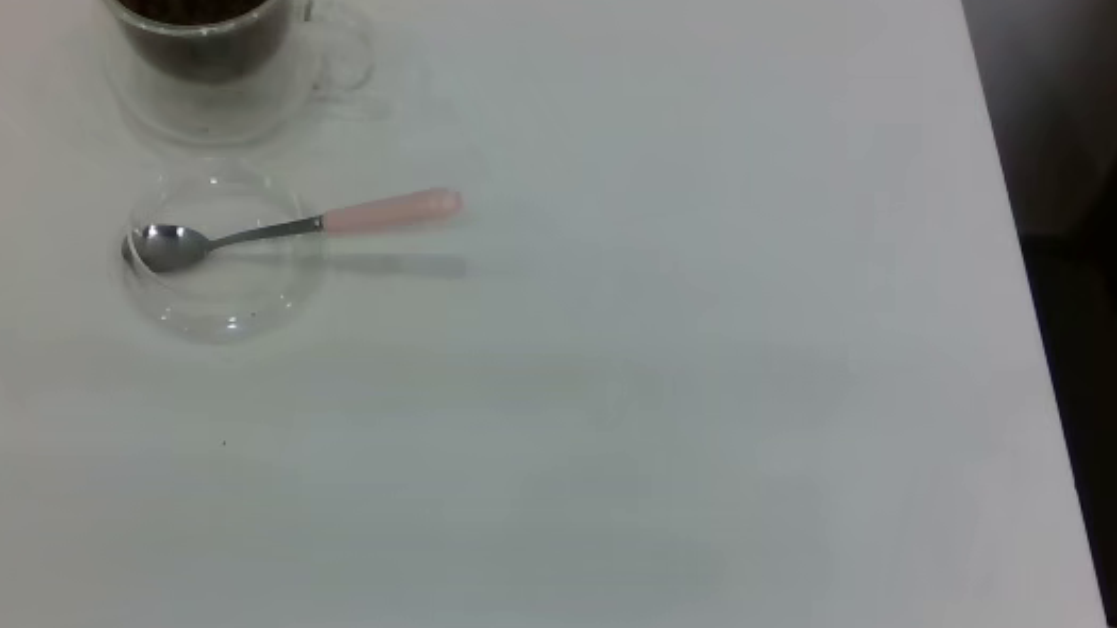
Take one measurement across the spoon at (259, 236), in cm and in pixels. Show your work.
Actual size ≈ 14.1 cm
Edges: (137, 252), (456, 212)
Apparent size = √((456 − 137)² + (252 − 212)²) = 321 px
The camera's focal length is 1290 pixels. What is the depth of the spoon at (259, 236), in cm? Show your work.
Depth = focal length × actual size ÷ apparent size = 1290 × 14.1 ÷ 321 = 56.7 cm
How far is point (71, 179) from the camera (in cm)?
59.0
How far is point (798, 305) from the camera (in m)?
0.56
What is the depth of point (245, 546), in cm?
50.5
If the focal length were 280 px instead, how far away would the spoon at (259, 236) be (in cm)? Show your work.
Depth = focal length × actual size ÷ apparent size = 280 × 14.1 ÷ 321 = 12.3 cm
